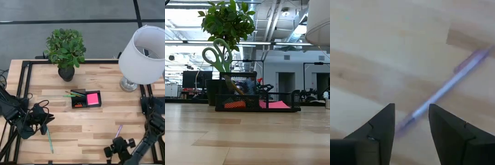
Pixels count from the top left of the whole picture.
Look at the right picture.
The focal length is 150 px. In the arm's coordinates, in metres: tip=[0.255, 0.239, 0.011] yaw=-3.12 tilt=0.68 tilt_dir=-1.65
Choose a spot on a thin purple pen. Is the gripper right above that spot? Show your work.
Thin purple pen: at (448, 87)
Where the gripper would land: (406, 113)
Offset right in the image ≈ 0.043 m
Offset up in the image ≈ 0.027 m
Image right, in the arm's axes = (cos(yaw), sin(yaw)) = (cos(-3.12), sin(-3.12)) = (-1.000, -0.022)
Image up, in the arm's axes = (-sin(yaw), cos(yaw)) = (0.022, -1.000)
Move = offset right * image right + offset up * image up = 0.043 * (-1.000, -0.022) + 0.027 * (0.022, -1.000) = (-0.042, -0.028) m
Target = tip + move = (0.255, 0.239) + (-0.042, -0.028) = (0.213, 0.211) m
Length of the move = sqrt((-0.042)^2 + (-0.028)^2) = 0.050 m
Lined up (within 0.02 m)? 0.050 >= 0.02, so no
